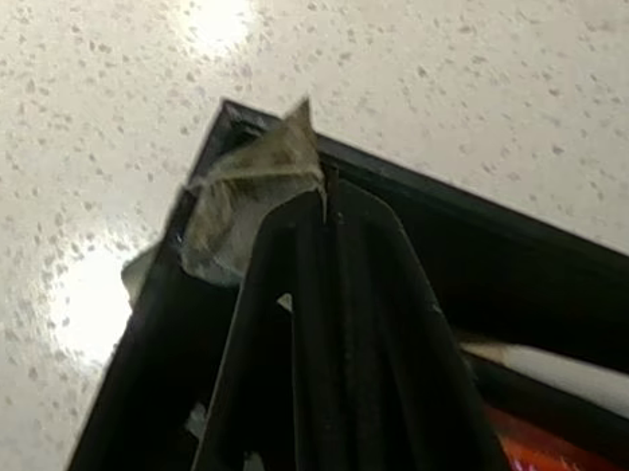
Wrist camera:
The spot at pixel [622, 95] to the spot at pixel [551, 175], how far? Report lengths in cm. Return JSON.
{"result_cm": 4.9}

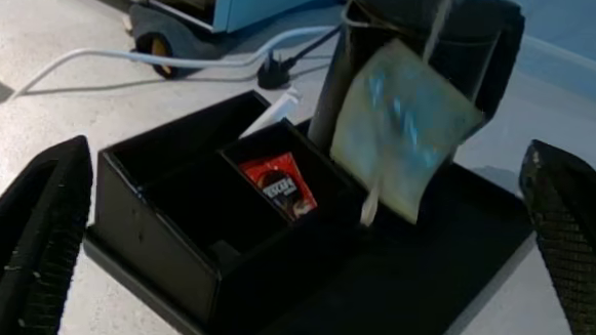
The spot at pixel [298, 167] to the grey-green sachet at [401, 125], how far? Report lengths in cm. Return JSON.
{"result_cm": 8.8}

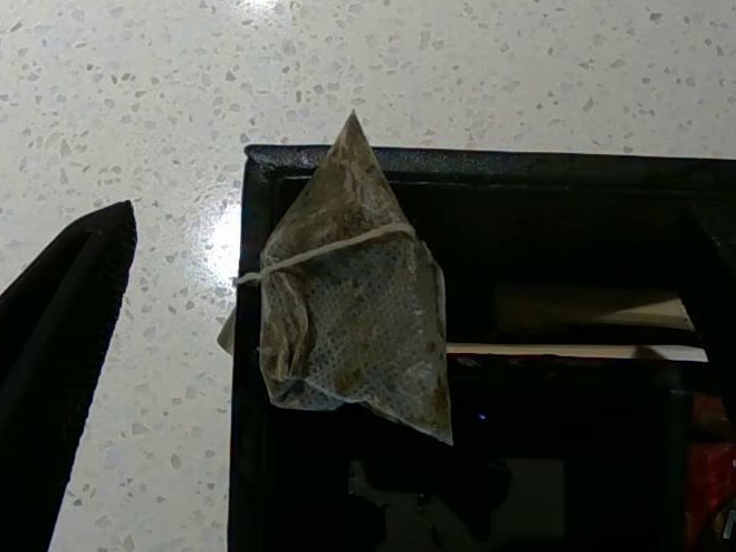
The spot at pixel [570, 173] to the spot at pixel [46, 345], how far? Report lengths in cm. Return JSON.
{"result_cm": 9.2}

